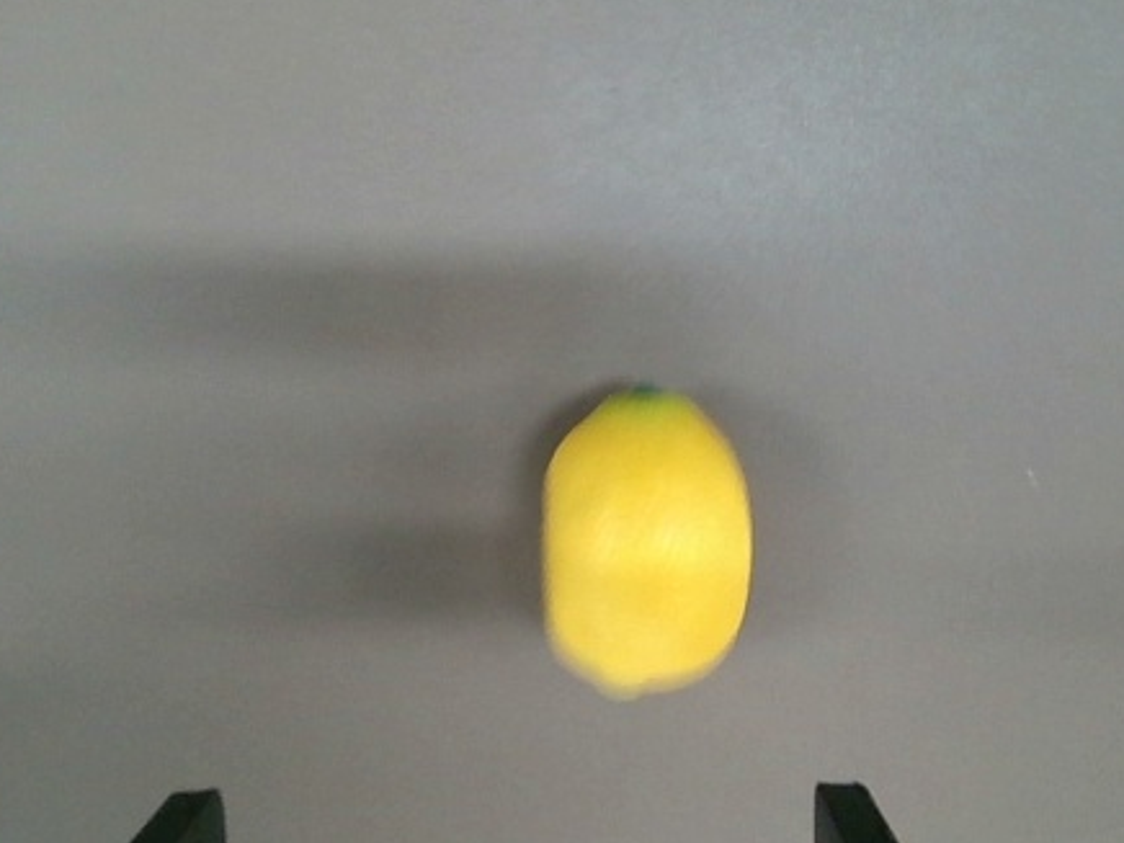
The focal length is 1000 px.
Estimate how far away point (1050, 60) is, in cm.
29.3
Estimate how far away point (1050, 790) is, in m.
0.347
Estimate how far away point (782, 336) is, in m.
0.311
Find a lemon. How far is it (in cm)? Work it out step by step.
Location: (645, 485)
Opposite edges: (648, 387), (648, 689)
Size in pixels = 689 − 387 = 302 px
Real size ≈ 8.7 cm
Distance from the camera = focal length × real size / size in pixels = 1000 × 8.7 / 302 = 28.8 cm
